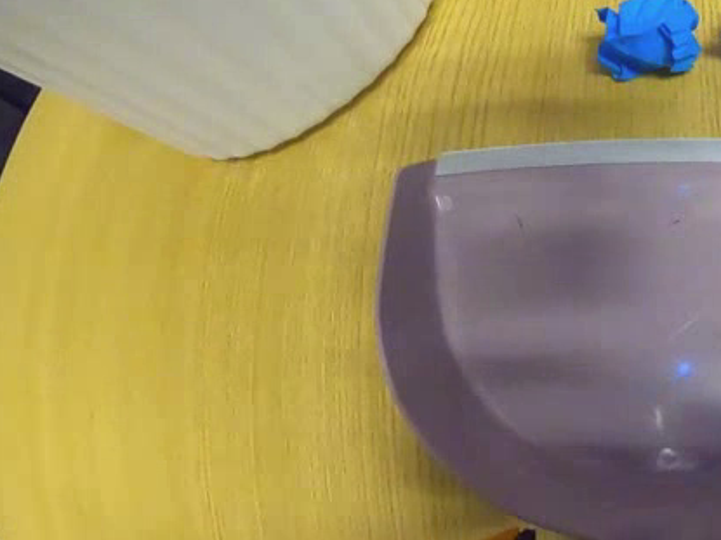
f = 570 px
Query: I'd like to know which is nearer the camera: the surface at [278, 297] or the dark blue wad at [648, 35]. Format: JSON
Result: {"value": "dark blue wad at [648, 35]"}
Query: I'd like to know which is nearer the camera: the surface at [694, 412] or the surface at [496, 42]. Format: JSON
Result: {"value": "surface at [694, 412]"}
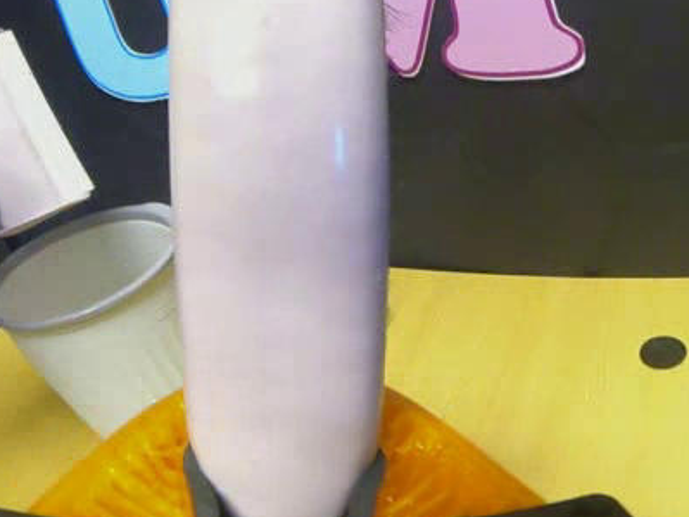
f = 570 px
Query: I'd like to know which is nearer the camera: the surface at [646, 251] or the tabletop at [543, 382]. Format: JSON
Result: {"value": "tabletop at [543, 382]"}
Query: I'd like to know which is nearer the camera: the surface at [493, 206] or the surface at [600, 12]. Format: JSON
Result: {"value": "surface at [600, 12]"}
